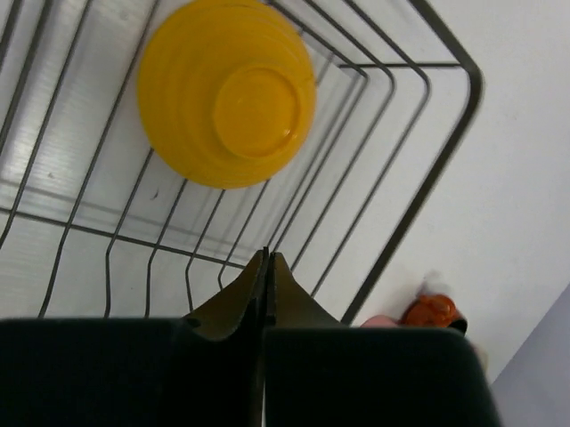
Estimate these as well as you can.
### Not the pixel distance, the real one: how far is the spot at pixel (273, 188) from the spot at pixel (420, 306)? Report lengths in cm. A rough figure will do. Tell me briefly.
Looks like 31 cm.

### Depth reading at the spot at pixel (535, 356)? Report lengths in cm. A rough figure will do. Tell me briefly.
Close to 79 cm.

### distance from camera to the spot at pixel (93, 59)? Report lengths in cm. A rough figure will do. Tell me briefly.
The camera is 22 cm from the spot at pixel (93, 59).

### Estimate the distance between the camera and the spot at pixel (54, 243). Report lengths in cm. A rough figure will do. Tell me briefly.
Looks like 25 cm.

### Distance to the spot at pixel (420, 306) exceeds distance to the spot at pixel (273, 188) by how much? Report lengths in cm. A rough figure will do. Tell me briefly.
The spot at pixel (420, 306) is 17 cm farther back.

